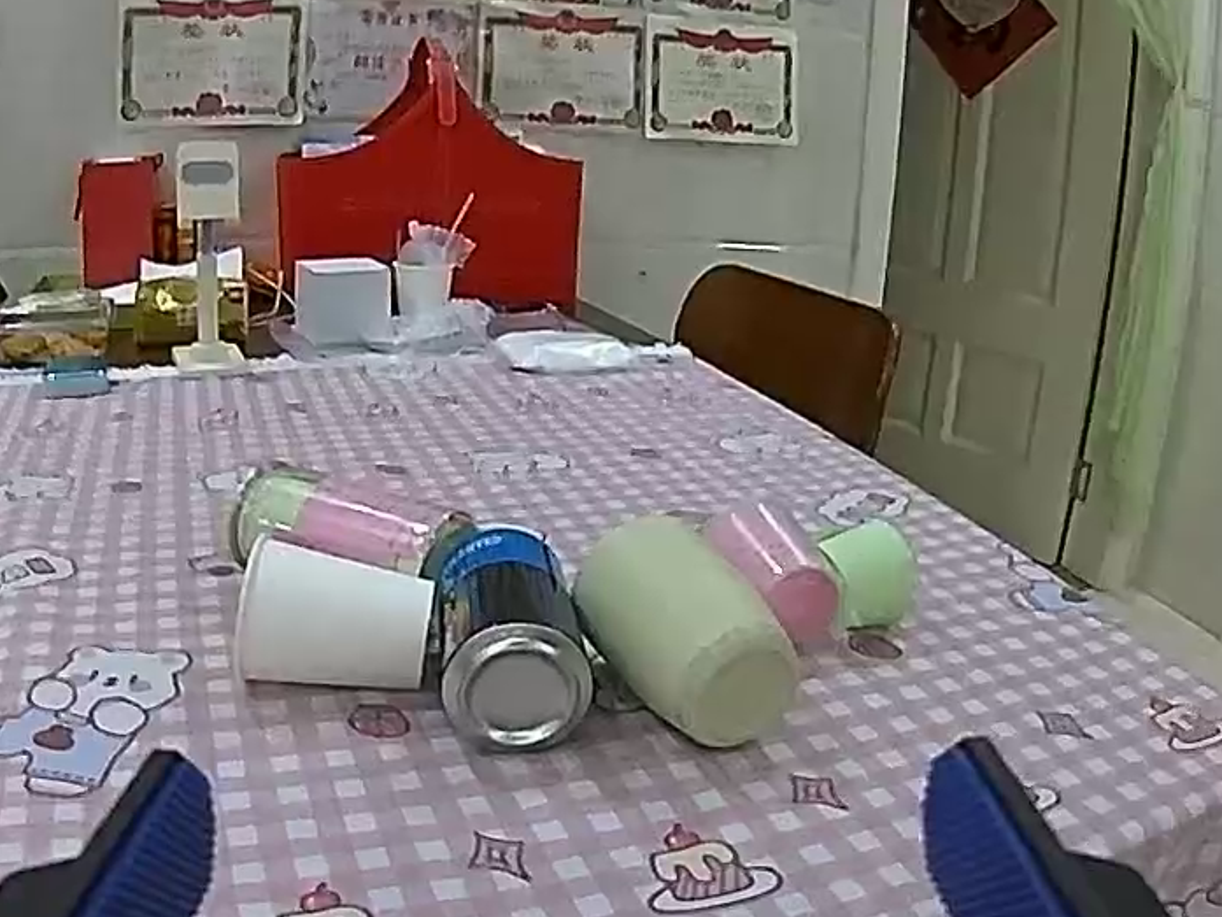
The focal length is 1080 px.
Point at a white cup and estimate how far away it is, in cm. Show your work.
Pixel: (325, 618)
Opposite edges: (241, 605), (428, 629)
Apparent size = √((428 − 241)² + (629 − 605)²) = 189 px
True size ≈ 8.7 cm
Distance from the camera = focal length × true size / apparent size = 1080 × 8.7 / 189 = 49.7 cm
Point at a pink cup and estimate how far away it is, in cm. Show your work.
Pixel: (812, 586)
Opposite edges: (730, 510), (834, 629)
Apparent size = √((834 − 730)² + (629 − 510)²) = 158 px
True size ≈ 8.8 cm
Distance from the camera = focal length × true size / apparent size = 1080 × 8.8 / 158 = 60.2 cm
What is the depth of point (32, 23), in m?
1.332
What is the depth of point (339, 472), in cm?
80.5
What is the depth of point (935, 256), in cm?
263.7
